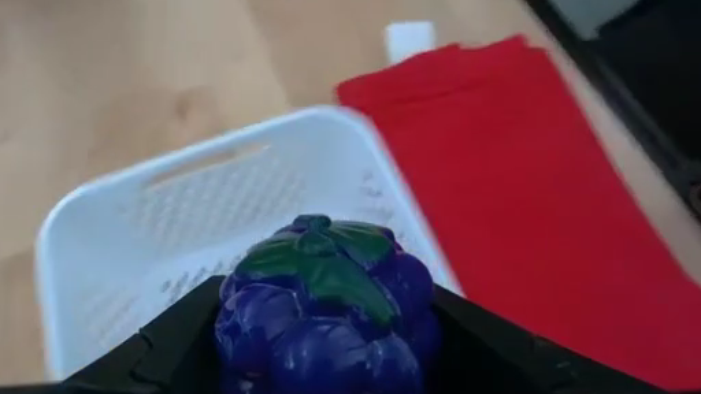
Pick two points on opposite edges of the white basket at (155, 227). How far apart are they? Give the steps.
Actual span ~ 15.4 cm
Edge pixels: (35, 276), (410, 193)
Span in the image = sqrt((410 - 35)**2 + (276 - 193)**2) = 384 px
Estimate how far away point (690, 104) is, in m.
0.266
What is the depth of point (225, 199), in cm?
22.5
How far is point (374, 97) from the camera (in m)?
0.282
